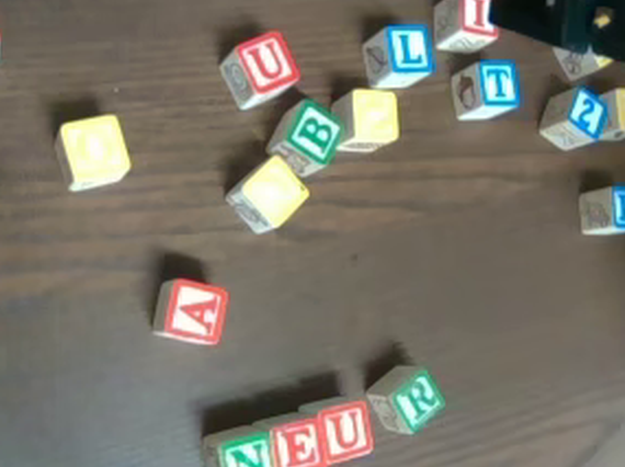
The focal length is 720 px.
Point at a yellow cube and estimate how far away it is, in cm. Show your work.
Location: (91, 150)
Endpoints: (59, 161), (124, 143)
Apparent size = sqrt((124 - 59)^2 + (161 - 143)^2) = 67 px
Physical size ≈ 3.4 cm
Depth = focal length * physical size / apparent size = 720 * 3.4 / 67 = 36.5 cm
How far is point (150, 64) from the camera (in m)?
0.41
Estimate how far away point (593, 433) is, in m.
0.51
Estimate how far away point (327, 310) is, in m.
0.44
